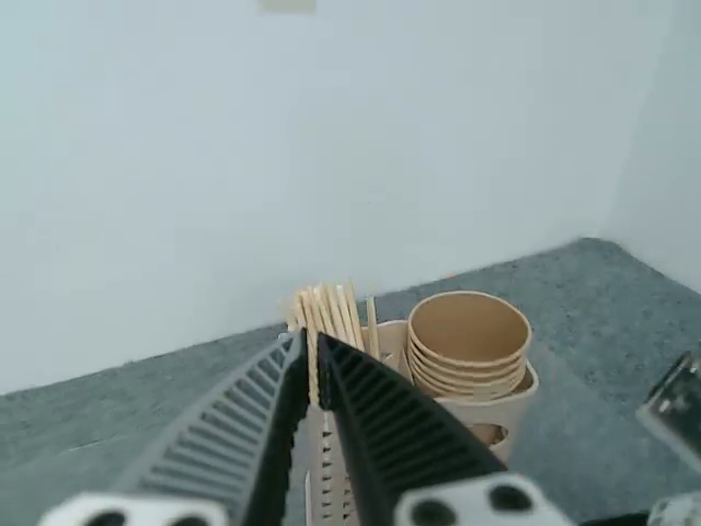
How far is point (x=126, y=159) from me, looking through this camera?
Approximately 42.6 centimeters.
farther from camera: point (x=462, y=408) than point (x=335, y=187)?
No.
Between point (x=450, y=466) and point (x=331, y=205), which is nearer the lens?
Point (x=450, y=466).
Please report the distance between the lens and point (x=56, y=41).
Approximately 36.1 centimeters.
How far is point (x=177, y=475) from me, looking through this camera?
Approximately 8.1 centimeters.
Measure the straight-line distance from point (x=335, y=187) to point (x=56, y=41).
Approximately 27.7 centimeters.
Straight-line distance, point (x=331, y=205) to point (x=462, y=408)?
Approximately 30.5 centimeters.
